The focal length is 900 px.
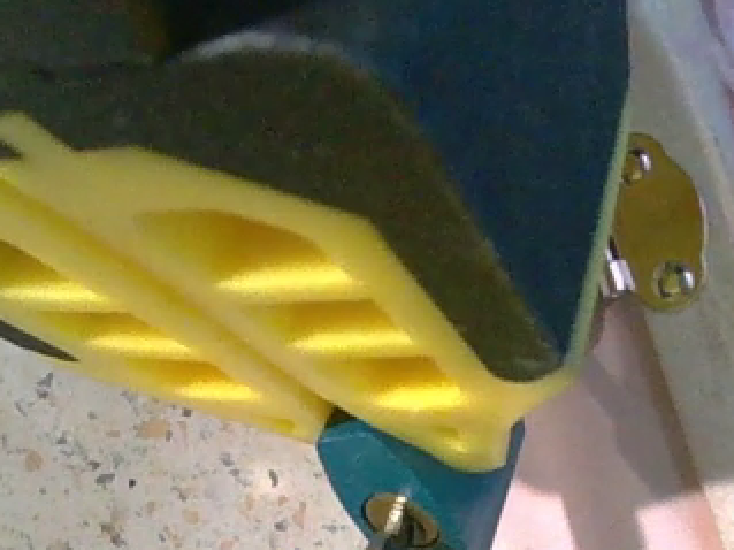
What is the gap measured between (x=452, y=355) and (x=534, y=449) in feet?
0.29

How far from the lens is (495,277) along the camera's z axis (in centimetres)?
4.7

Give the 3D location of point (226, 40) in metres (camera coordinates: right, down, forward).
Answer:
(-0.005, -0.009, 0.034)

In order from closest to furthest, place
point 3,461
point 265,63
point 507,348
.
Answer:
point 265,63
point 507,348
point 3,461

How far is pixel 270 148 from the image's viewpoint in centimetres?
3.9

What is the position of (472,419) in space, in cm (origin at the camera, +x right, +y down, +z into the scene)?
(0.8, 1.2, 7.2)

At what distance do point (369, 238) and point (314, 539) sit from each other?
0.12 metres

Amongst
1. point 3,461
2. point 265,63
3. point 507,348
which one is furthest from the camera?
point 3,461

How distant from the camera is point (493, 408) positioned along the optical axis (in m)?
0.07

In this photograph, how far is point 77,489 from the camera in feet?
0.44

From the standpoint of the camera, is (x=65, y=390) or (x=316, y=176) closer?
(x=316, y=176)

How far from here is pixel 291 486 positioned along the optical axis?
0.16 metres

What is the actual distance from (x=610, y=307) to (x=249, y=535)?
0.07 m

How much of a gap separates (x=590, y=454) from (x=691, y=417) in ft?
0.08

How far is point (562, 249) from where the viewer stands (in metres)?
0.06

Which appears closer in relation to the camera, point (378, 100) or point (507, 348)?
point (378, 100)

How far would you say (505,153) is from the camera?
0.148 feet

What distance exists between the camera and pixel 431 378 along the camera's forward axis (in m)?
0.07

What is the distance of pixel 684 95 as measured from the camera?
109mm

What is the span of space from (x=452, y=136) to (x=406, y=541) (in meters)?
0.06

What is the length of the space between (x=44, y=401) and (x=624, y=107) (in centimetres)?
10.1

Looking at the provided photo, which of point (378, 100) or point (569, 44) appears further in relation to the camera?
point (569, 44)

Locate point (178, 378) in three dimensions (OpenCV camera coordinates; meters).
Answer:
(-0.017, 0.009, 0.081)
